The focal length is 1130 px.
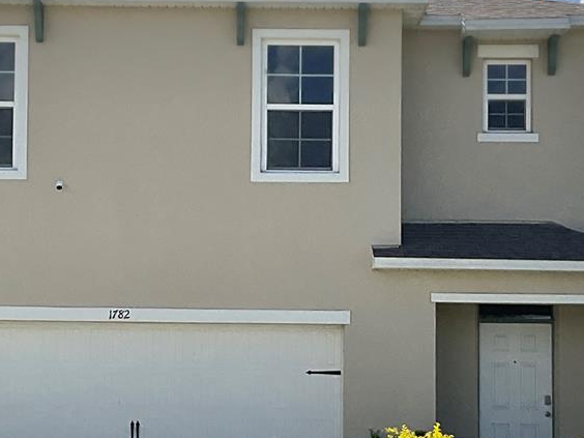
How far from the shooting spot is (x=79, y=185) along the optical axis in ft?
43.0

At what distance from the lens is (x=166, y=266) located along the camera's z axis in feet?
42.8

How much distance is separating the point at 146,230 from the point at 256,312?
5.23ft

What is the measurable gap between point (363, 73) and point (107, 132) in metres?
3.08

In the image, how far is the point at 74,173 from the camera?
13.1m

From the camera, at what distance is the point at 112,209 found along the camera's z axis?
42.9 ft

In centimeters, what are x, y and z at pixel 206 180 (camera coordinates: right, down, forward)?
(-100, -45, 1318)

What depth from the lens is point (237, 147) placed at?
13.2 m

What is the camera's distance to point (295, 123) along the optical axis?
44.0 feet

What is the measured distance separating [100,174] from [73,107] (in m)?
0.86

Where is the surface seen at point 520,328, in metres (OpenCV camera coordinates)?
(2.83, 1.36, 14.04)

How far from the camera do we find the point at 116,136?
13216mm

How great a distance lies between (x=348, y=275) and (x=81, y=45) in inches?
163

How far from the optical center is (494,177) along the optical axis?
14373 millimetres

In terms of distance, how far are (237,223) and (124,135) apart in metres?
1.68

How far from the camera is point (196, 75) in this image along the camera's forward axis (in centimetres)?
1333

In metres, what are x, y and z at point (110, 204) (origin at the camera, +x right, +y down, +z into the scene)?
(-2.12, -0.17, 13.10)

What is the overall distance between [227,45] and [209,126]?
993mm
